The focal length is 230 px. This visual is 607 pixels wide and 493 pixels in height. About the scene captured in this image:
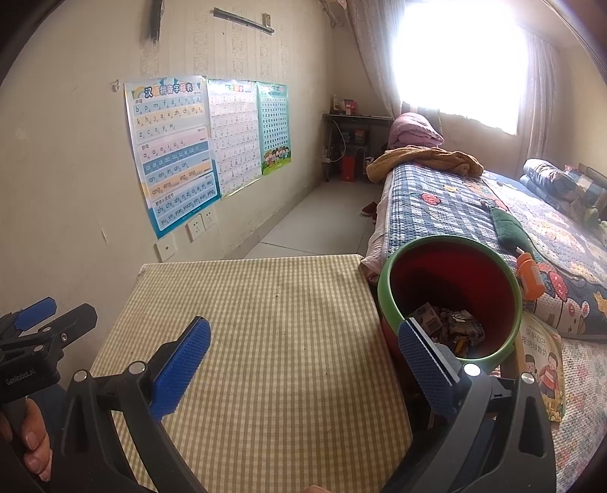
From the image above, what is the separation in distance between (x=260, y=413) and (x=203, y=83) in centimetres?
109.8

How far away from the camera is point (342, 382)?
0.965 feet

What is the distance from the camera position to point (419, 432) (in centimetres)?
23.5

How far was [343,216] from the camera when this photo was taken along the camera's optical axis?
170.8 cm

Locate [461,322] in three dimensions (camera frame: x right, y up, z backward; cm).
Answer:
(29.6, -12.4, -35.2)

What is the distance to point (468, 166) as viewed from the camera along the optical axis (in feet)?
3.620

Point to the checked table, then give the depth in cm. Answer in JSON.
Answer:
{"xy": [265, 341], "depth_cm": 35.9}

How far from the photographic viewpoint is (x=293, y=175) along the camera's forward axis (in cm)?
173.2

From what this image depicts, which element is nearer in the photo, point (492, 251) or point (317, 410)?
point (317, 410)

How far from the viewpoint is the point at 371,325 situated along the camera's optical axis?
374mm

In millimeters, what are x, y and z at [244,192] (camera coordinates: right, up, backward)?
(-321, 350, -1215)

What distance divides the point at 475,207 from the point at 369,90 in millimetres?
2076

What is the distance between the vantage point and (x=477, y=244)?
1.084 feet

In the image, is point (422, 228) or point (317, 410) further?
point (422, 228)

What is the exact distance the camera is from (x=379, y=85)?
187.2cm

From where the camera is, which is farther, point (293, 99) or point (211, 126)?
point (293, 99)

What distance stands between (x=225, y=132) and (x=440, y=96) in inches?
91.17

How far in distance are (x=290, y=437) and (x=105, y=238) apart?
739 mm
